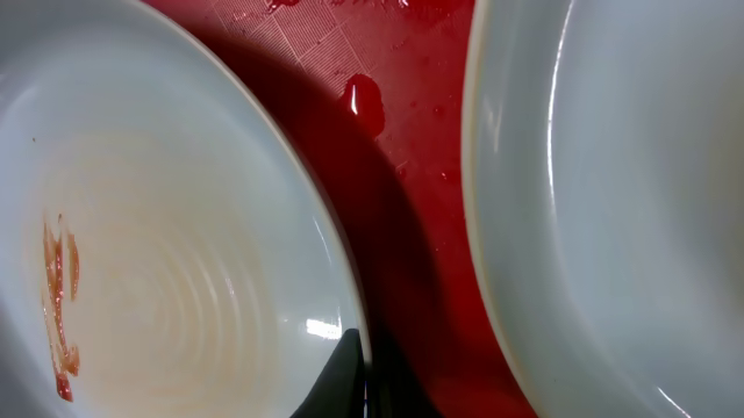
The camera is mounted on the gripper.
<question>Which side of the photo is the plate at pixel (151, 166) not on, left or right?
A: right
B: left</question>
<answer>A</answer>
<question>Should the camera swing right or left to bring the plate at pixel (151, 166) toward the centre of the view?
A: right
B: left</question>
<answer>B</answer>
